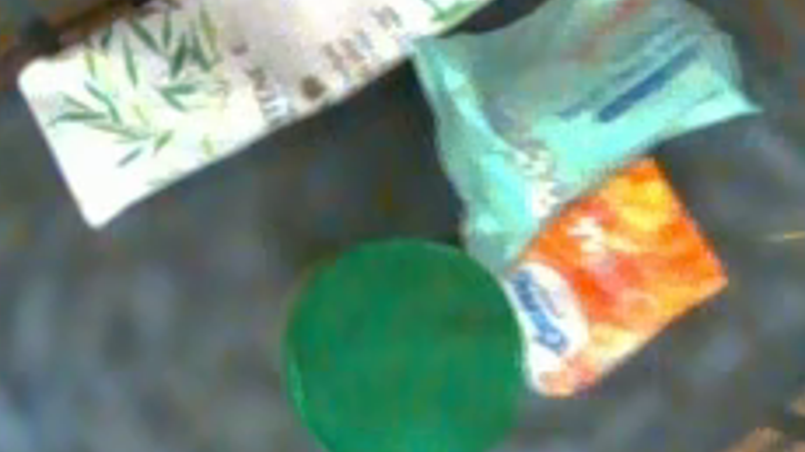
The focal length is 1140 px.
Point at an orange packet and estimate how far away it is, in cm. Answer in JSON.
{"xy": [621, 268], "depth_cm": 37.7}
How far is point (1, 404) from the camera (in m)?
0.37
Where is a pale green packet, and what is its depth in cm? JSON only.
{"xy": [565, 89], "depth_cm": 36.9}
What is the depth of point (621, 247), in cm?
37.8
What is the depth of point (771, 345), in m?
0.40
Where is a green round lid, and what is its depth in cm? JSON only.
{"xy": [400, 348], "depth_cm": 31.1}
